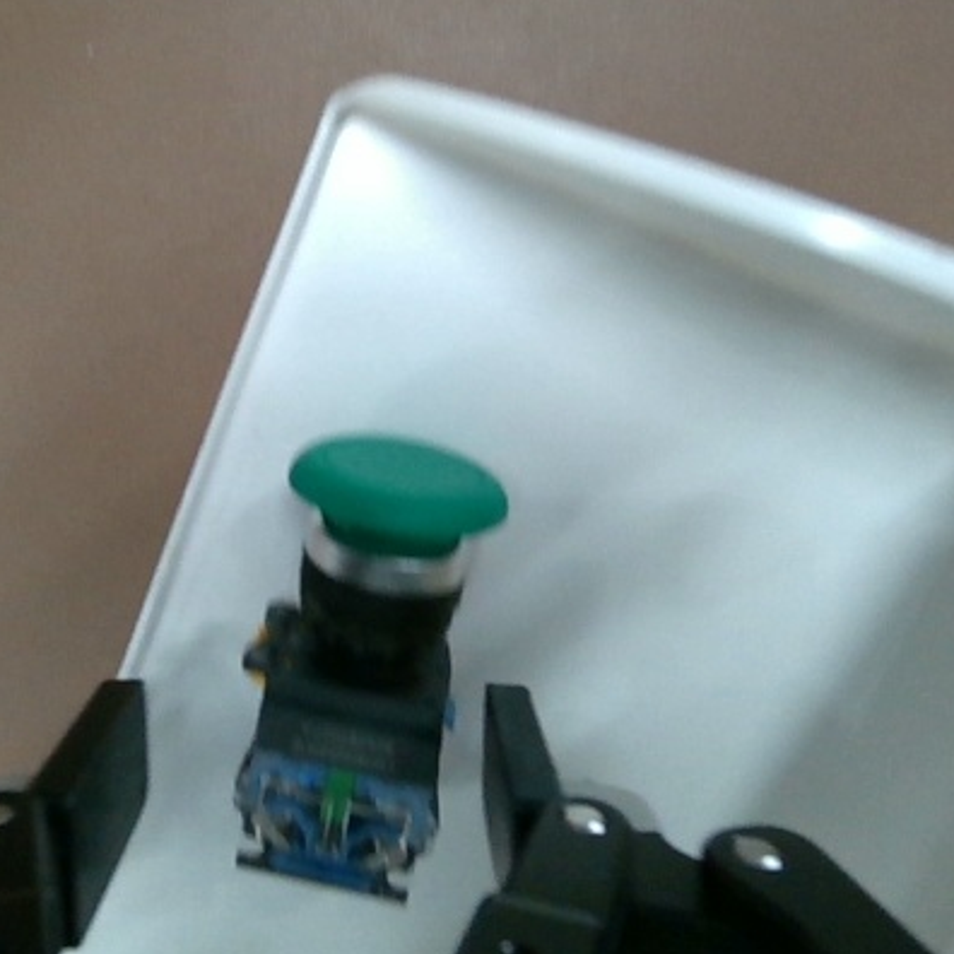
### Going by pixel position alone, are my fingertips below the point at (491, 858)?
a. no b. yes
a

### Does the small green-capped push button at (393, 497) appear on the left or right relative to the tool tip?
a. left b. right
b

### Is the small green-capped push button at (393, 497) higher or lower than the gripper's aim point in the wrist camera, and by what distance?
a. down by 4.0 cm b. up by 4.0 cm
b

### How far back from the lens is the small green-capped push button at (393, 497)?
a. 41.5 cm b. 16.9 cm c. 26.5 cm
b

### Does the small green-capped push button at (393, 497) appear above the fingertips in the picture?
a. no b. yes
b

